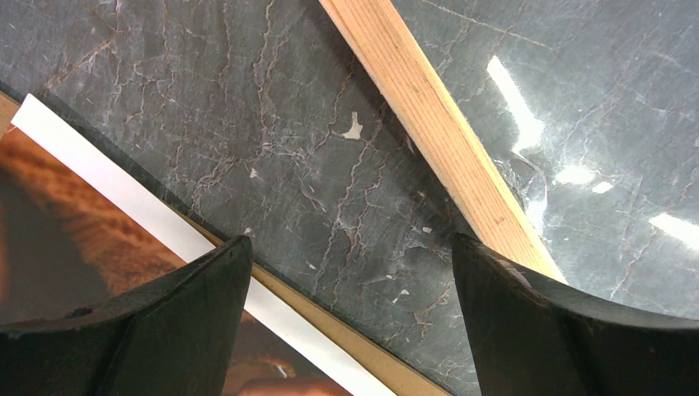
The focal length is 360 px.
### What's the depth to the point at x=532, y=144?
0.138 metres

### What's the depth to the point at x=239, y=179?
0.151 metres

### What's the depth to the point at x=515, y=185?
0.142 metres

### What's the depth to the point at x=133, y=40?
0.138 metres

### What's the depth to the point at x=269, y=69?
0.138 metres

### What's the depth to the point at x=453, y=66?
0.132 metres

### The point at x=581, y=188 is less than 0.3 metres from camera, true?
Yep

